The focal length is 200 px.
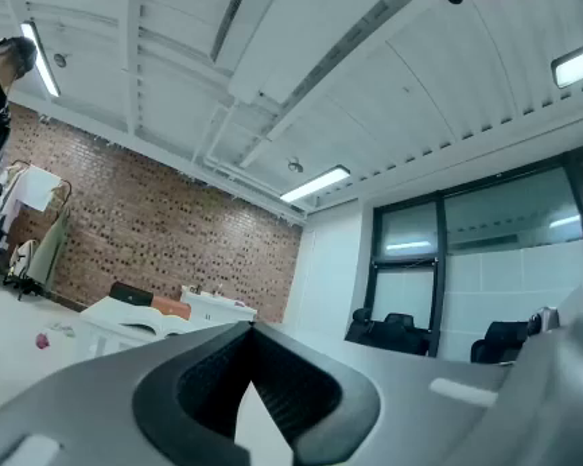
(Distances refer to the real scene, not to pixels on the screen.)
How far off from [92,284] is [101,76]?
274.1 centimetres

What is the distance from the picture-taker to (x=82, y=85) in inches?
57.34

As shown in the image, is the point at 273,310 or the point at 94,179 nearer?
the point at 94,179

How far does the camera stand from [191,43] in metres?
1.253

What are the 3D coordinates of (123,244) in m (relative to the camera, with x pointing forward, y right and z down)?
(2.097, -2.195, 0.170)

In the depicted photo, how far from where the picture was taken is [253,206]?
3.393 metres

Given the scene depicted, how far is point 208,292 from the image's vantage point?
2.726 m

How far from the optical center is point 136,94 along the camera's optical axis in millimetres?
1751

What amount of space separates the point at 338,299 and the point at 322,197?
175.6cm

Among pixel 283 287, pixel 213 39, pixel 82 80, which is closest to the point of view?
pixel 213 39

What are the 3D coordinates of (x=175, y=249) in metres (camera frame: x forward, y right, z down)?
(2.526, -1.605, 0.249)

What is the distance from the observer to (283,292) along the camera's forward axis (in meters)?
3.512

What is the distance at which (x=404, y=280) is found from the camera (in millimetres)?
2466

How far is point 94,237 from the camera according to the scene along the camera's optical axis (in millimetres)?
1872

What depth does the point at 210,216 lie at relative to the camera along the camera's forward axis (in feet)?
9.538

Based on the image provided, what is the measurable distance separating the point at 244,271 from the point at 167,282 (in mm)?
1186

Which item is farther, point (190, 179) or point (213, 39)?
point (190, 179)

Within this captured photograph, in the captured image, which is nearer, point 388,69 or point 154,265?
point 388,69

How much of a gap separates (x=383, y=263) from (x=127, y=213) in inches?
139.94

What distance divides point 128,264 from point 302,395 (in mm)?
2969

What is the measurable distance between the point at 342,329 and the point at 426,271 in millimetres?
1218

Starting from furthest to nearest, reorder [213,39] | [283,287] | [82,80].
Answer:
[283,287], [82,80], [213,39]

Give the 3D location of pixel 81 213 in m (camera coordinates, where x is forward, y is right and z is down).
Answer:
(1.777, -2.717, -0.246)
